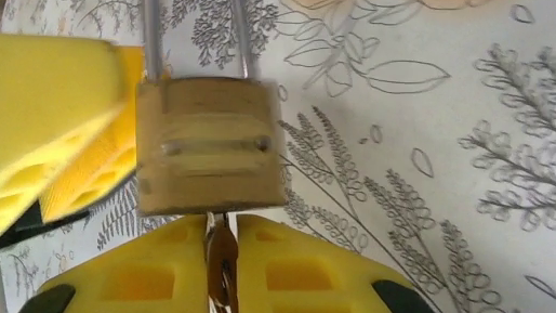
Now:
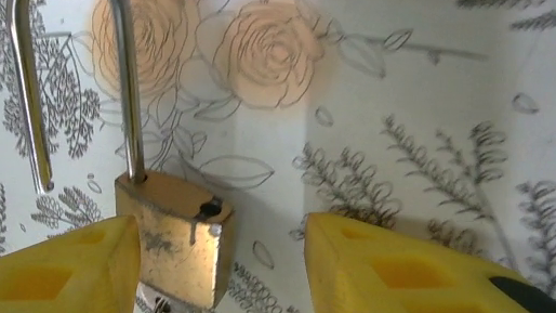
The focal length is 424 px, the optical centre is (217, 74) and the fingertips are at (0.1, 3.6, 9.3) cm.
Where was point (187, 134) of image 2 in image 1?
[358, 40]
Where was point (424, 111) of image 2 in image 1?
out of view
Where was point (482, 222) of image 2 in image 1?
out of view
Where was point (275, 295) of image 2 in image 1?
[429, 206]
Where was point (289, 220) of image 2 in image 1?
[458, 126]
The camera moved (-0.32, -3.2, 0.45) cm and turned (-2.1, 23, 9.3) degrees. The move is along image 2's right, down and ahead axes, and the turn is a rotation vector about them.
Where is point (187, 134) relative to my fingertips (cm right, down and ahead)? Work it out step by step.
Same point in image 1: (358, 40)
Lens distortion: small
Corrected for the turn = (358, 40) rotated by (2.1, -23, -9.3) degrees = (176, 18)
Parallax in y = 18 - 134 = -116 px
Pixels from centre = 18 - 74 = -56 px
Depth = (focal length · move down - pixels from centre · move ahead) / parallax = (424 · (-3.2) - (-56) · 0.45) / (-116) = (-1356.8 - (-25.2)) / (-116) = -1331.6 / (-116) = 11.5 cm
Right of the camera = (x - centre x) · depth / focal length = (187 - 217) · 11.5 / 424 = -0.8 cm
Down from the camera = (y - centre y) · depth / focal length = (134 - 74) · 11.5 / 424 = 1.6 cm
From the fingertips = (right, down, depth) - fingertips = (-0.8, 1.6, 11.5) - (0.1, 3.6, 9.3) = (-0.9, -2.0, 2.2) cm
Between the fingers? no
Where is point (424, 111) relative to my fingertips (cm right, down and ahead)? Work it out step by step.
Same point in image 1: out of view, so can't triangulate
Estimated depth ≈ 8.6 cm
Right of the camera = (x - centre x) · depth / focal length = (424 - 217) · 8.6 / 424 = 4.2 cm
Down from the camera = (y - centre y) · depth / focal length = (111 - 74) · 8.6 / 424 = 0.8 cm
From the fingertips = (right, down, depth) - fingertips = (4.2, 0.8, 8.6) - (0.1, 3.6, 9.3) = (4.1, -2.8, -0.7) cm
Between the fingers? no
